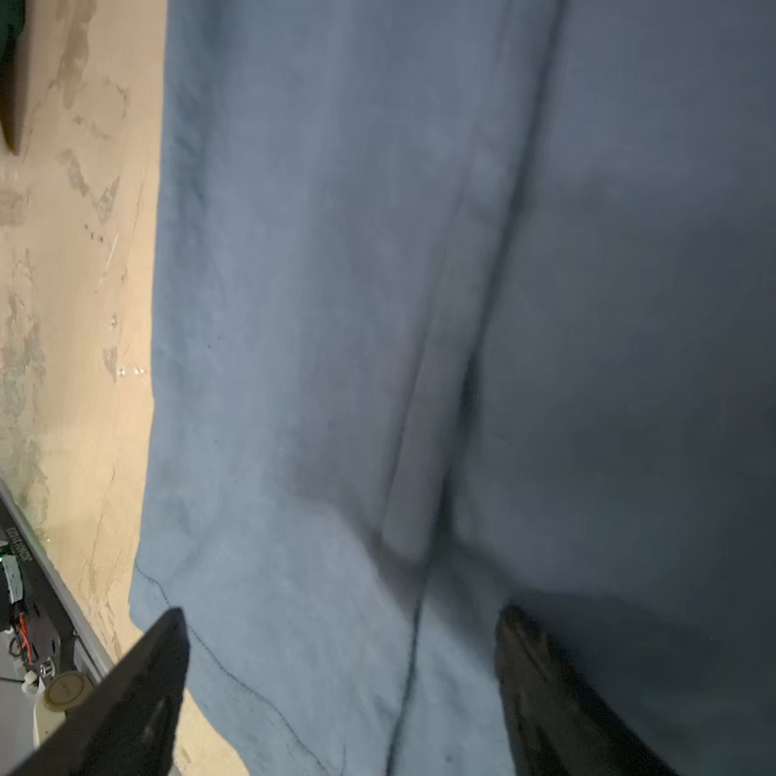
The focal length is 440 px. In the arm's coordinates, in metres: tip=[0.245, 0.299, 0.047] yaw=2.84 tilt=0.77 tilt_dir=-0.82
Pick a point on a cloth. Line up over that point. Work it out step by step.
Cloth: at (399, 336)
Going straight down, the gripper lands at: (396, 583)
Error right in the image: about 0.002 m
Error up in the image: about 0.059 m
Image right, in the arm's axes = (cos(yaw), sin(yaw)) = (cos(2.84), sin(2.84)) = (-0.955, 0.297)
Image up, in the arm's axes = (-sin(yaw), cos(yaw)) = (-0.297, -0.955)
Move = error right * image right + error up * image up = 0.002 * (-0.955, 0.297) + 0.059 * (-0.297, -0.955) = (-0.019, -0.056) m
Goal = tip + move = (0.245, 0.299) + (-0.019, -0.056) = (0.226, 0.243) m
Distance to move = sqrt((-0.019)^2 + (-0.056)^2) = 0.059 m
Lined up already (within 0.02 m)? 0.059 >= 0.02, so no
